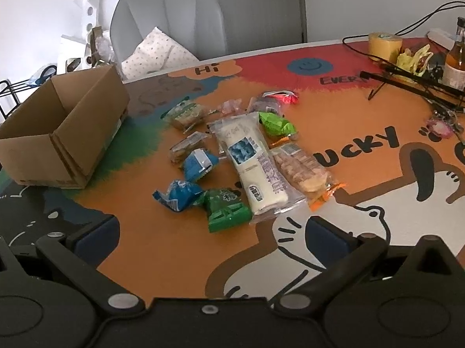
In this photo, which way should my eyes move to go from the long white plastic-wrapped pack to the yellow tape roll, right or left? right
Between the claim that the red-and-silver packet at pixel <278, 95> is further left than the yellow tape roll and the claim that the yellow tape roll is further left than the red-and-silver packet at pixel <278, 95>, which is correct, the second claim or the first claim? the first claim
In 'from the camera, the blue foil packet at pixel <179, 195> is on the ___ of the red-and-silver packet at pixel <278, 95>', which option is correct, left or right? left
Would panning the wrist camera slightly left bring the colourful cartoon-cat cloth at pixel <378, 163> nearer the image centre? no
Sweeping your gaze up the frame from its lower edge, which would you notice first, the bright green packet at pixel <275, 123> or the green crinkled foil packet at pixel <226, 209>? the green crinkled foil packet
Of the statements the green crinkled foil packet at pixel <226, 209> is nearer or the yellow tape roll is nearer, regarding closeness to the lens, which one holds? the green crinkled foil packet is nearer
